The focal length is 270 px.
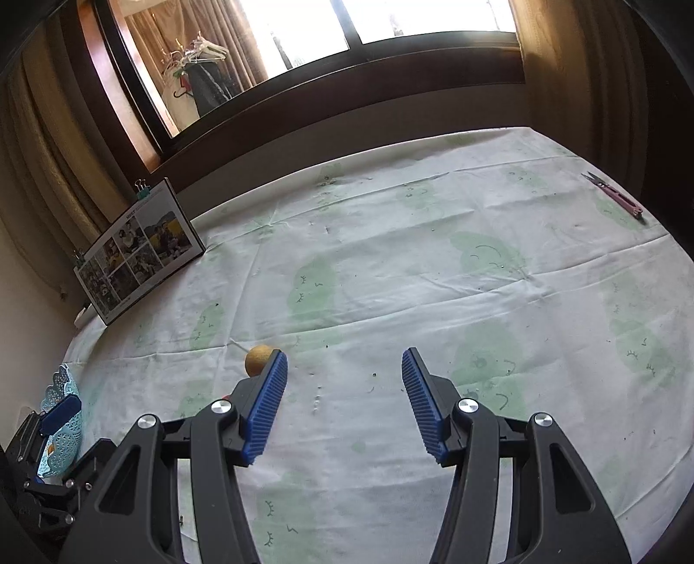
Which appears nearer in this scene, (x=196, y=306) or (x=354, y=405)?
(x=354, y=405)

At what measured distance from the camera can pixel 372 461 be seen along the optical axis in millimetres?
121

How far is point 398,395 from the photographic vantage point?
0.143m

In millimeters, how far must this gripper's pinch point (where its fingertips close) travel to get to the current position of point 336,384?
43

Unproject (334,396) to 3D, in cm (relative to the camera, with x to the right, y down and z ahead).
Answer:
(-0.7, 6.9, 15.6)

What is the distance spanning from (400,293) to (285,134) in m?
0.617

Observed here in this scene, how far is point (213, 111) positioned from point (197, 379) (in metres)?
0.821

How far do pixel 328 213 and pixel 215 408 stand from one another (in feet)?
0.906

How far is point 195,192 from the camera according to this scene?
0.706m

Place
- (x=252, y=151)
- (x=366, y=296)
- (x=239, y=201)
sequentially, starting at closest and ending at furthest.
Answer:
(x=366, y=296)
(x=239, y=201)
(x=252, y=151)

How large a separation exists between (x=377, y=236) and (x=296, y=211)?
0.493ft

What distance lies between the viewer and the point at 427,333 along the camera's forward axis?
165mm

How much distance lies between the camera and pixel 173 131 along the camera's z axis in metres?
0.709

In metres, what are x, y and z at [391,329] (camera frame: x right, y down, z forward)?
(0.031, 0.029, 0.177)

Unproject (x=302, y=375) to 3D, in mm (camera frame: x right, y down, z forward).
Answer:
(-29, 62, 175)

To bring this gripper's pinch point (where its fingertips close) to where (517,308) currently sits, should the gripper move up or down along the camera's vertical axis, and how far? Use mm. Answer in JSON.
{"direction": "up", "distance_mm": 22}

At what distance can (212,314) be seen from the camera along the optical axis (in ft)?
0.858

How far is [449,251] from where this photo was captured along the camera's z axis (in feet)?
0.679

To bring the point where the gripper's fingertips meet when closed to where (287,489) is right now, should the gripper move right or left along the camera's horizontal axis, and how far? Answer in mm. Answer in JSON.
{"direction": "left", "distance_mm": 35}

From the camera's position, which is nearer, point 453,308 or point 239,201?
point 453,308

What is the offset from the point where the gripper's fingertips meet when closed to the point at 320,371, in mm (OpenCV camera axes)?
(-18, 21, 43)

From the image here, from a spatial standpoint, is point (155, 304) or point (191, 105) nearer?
point (155, 304)

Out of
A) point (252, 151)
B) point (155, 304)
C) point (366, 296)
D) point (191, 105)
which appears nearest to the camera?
point (366, 296)

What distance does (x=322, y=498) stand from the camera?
0.367 ft

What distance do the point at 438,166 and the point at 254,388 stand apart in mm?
340

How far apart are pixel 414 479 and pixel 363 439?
38 millimetres

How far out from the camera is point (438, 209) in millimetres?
250
